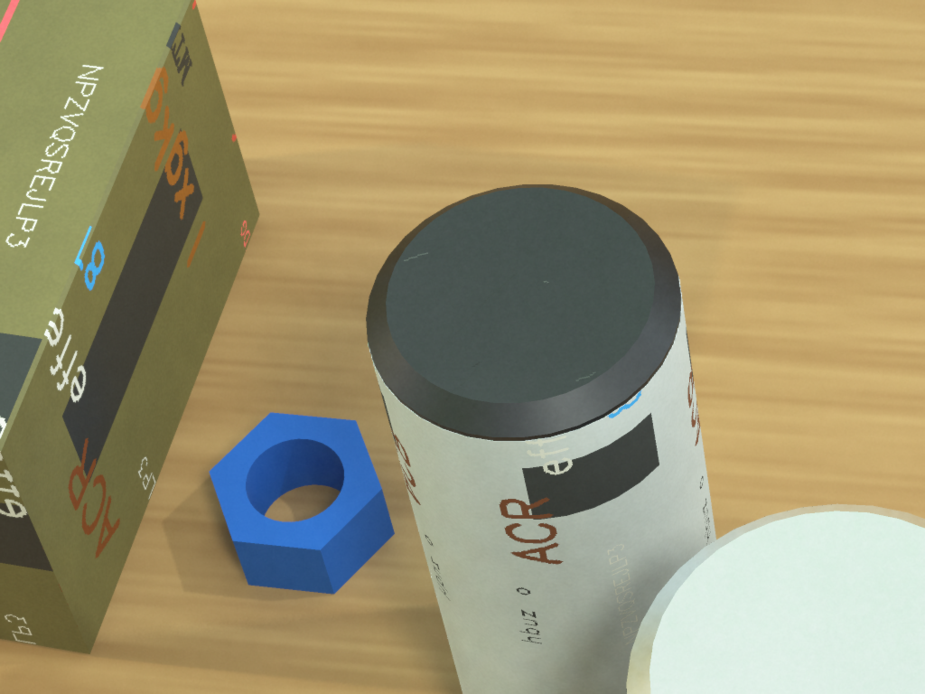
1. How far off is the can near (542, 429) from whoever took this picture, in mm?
534
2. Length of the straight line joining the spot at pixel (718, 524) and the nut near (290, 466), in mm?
90
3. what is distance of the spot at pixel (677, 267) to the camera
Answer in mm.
716
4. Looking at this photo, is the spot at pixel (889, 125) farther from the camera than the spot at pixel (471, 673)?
yes
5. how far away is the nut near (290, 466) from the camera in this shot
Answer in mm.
689
